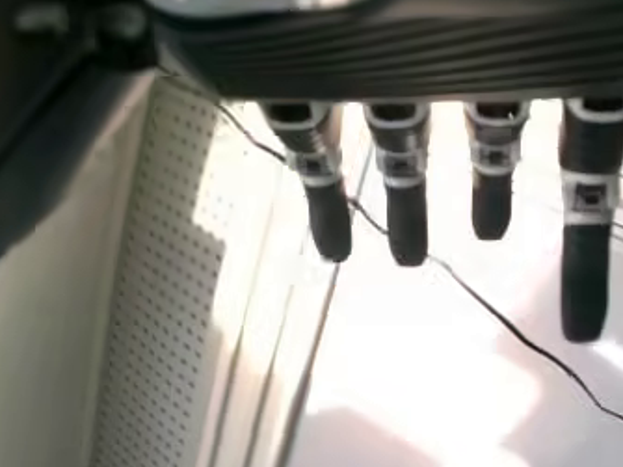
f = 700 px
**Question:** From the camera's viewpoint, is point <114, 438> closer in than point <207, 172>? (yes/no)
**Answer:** No.

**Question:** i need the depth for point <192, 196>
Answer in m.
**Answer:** Roughly 0.929 m.

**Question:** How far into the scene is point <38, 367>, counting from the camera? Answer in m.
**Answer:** Roughly 1.001 m.

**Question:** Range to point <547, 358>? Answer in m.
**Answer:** Roughly 0.650 m.

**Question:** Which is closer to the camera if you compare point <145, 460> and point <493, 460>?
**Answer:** Point <493, 460>.

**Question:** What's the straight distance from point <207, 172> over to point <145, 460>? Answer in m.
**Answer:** Roughly 0.472 m.

